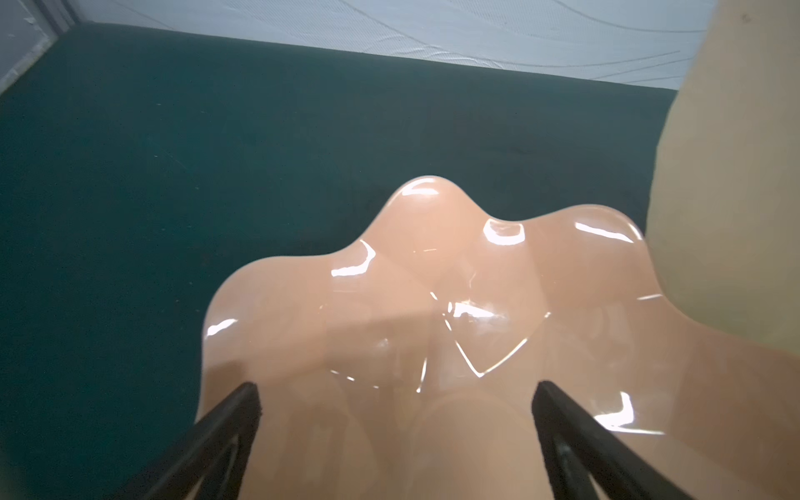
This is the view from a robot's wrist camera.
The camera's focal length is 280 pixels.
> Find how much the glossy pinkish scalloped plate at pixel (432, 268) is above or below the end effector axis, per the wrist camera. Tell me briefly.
Estimate: 0.8cm up.
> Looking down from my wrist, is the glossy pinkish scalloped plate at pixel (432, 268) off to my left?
Nope
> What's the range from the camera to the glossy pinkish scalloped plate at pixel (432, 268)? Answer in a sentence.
The glossy pinkish scalloped plate at pixel (432, 268) sits about 15.5cm away.
